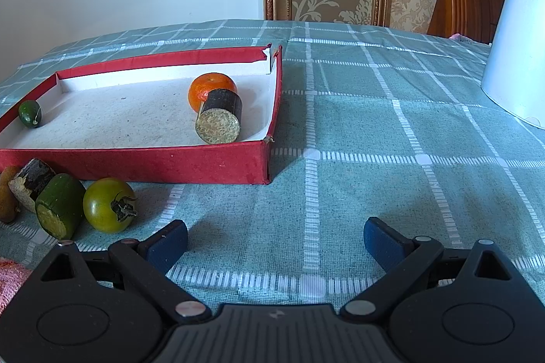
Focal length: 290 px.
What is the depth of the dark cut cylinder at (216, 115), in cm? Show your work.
Actual size ≈ 3.1 cm
Edge pixels: (198, 114), (240, 118)
Size in pixels = √((240 - 198)² + (118 - 114)²) = 42 px
Depth = focal length × actual size / size in pixels = 290 × 3.1 / 42 = 21.4 cm
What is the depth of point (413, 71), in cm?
36.4
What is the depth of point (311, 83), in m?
0.321
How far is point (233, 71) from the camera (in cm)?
32.7
